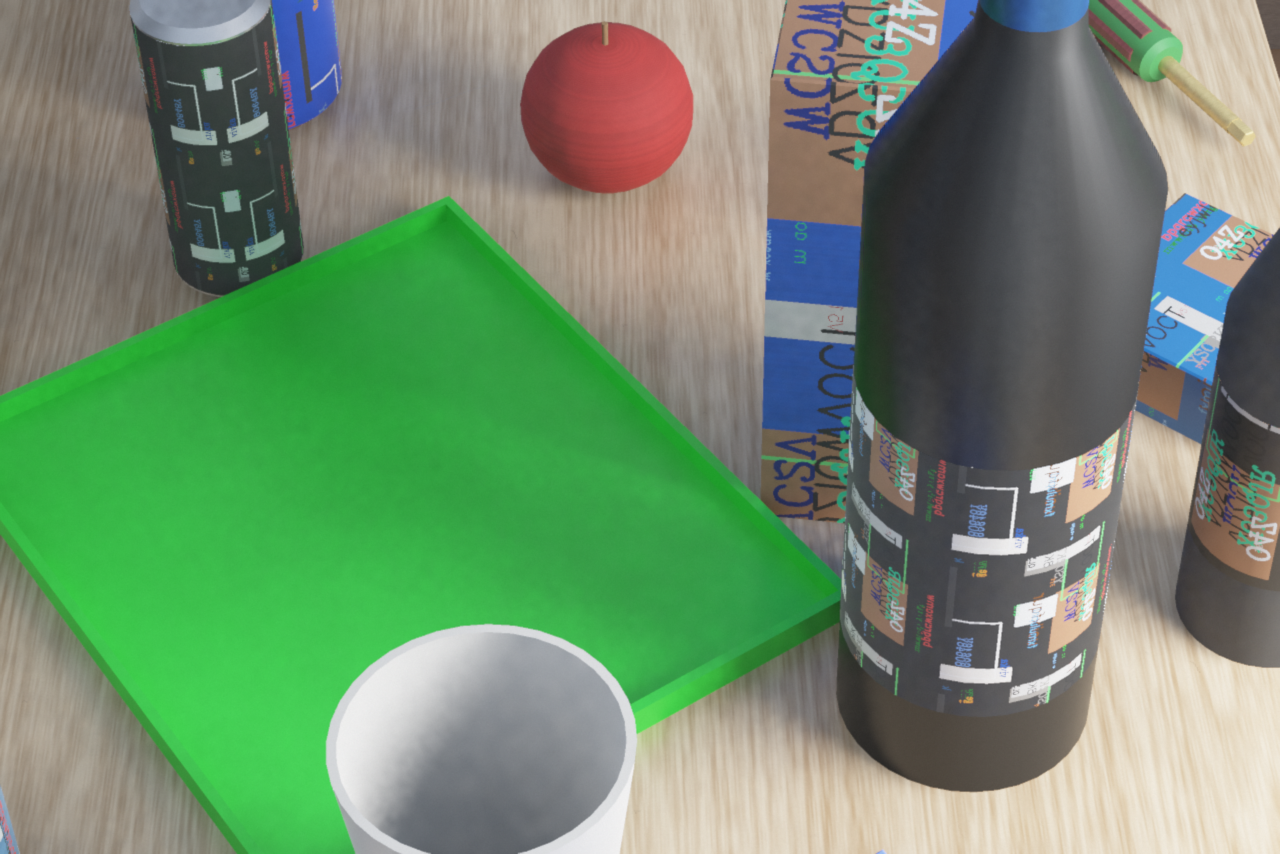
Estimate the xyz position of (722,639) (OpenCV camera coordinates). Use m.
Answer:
(0.029, 0.075, 0.993)

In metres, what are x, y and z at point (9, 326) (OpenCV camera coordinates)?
(-0.252, -0.040, 1.120)

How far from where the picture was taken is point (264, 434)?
1.070 meters

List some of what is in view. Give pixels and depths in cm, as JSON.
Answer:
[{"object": "screwdriver", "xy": [1156, 56], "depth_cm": 120.5}]

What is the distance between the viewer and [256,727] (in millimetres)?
967

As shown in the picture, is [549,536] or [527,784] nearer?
[527,784]

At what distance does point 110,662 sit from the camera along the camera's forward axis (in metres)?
0.977

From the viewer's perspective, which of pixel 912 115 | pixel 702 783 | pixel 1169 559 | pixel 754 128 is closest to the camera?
pixel 912 115

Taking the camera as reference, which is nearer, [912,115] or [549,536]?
[912,115]

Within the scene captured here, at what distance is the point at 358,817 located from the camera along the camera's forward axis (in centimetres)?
80.0

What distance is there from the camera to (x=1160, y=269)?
3.559 feet

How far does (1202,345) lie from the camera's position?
105.4 cm

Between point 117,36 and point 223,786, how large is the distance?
437 mm

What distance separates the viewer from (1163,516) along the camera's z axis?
1036 millimetres

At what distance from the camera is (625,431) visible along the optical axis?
3.504ft

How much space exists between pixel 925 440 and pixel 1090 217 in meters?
0.094

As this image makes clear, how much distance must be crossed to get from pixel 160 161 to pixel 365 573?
0.193 metres

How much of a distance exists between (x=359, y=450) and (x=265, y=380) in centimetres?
5.5
